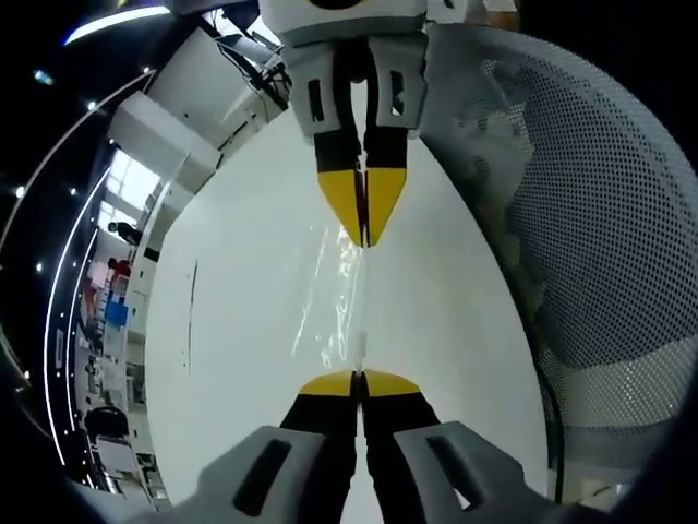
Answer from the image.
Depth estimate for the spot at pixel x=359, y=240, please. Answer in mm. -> 143
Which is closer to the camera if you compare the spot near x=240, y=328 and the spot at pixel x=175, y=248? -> spot near x=240, y=328
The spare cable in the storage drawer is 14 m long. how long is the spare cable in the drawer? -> The spare cable is 14 m long.
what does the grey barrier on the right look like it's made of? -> It looks like a perforated mesh material.
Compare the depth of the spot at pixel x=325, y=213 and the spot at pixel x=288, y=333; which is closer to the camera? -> spot at pixel x=288, y=333
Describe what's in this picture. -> A fisheye view of two yellow-tipped black and grey grippers, one at the top and one at the bottom, over a bare white surface, with grey mesh on the right and a bright room on the left.
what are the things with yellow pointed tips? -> They're the fingers of robot-style grippers.
